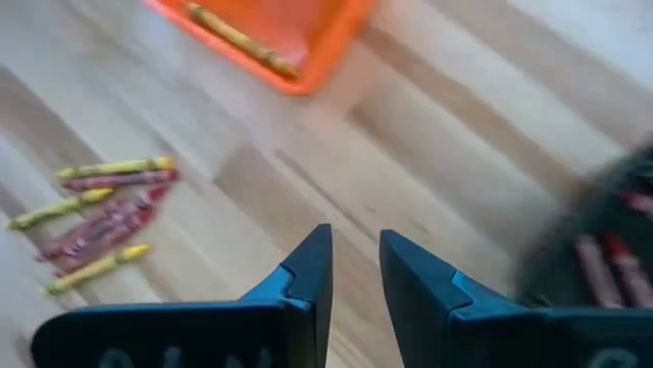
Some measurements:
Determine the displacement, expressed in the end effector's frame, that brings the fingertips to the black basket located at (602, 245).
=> 14.1 centimetres to the right, 4.1 centimetres down, 6.5 centimetres forward
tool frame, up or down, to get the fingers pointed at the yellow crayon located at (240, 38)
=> Up
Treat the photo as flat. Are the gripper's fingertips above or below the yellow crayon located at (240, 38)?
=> Below
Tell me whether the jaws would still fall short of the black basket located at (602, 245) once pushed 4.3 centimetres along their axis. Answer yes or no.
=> Yes
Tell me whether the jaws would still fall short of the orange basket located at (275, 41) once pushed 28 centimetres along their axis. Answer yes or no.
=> No
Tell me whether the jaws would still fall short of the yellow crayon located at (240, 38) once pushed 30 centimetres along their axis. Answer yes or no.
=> No
